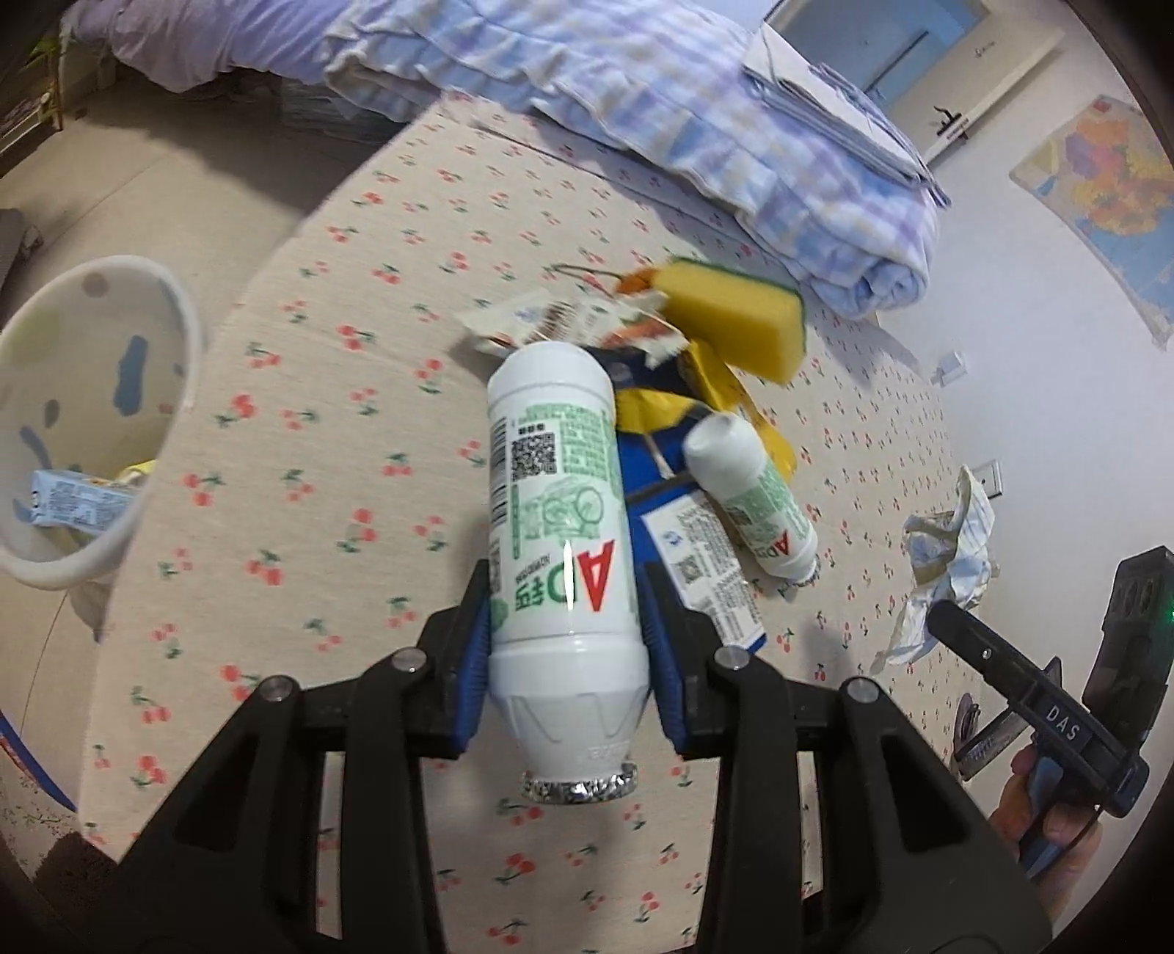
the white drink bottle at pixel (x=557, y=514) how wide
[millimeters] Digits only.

32

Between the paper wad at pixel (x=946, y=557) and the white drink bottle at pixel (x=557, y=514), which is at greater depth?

paper wad

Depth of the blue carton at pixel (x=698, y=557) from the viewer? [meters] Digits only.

0.193

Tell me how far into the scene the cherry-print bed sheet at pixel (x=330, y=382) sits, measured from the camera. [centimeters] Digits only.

17.6

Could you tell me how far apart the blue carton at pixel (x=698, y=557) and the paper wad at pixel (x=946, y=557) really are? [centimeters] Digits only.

12.4

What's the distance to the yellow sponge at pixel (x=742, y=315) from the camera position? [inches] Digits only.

8.5

